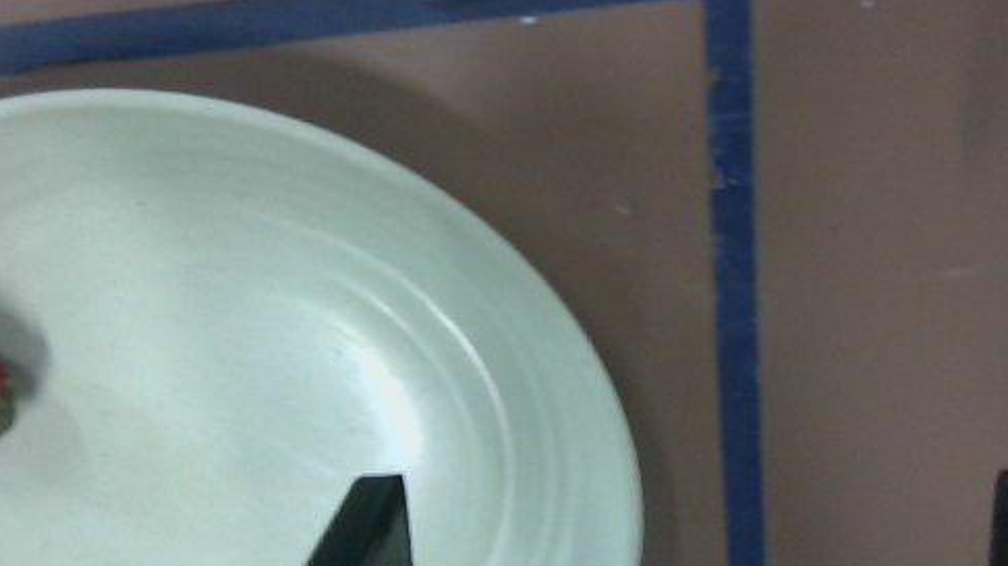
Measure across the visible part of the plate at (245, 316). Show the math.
Physical size ~ 13.7 cm
Edges: (19, 377), (636, 479)
Apparent size = sqrt((636 - 19)**2 + (479 - 377)**2) = 625 px
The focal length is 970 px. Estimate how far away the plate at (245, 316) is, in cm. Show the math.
Distance from the camera = focal length * physical size / apparent size = 970 * 13.7 / 625 = 21.3 cm
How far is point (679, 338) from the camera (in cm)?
22.2
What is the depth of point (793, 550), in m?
0.245
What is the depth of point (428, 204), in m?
0.186
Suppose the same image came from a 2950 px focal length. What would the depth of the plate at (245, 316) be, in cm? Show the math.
Distance from the camera = focal length * physical size / apparent size = 2950 * 13.7 / 625 = 64.7 cm
